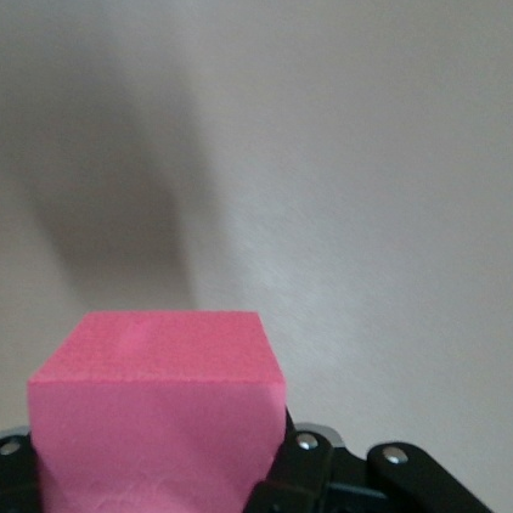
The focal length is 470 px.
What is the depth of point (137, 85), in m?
0.256
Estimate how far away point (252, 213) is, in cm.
26.5
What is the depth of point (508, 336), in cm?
27.6
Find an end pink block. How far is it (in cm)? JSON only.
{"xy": [157, 409], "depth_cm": 10.5}
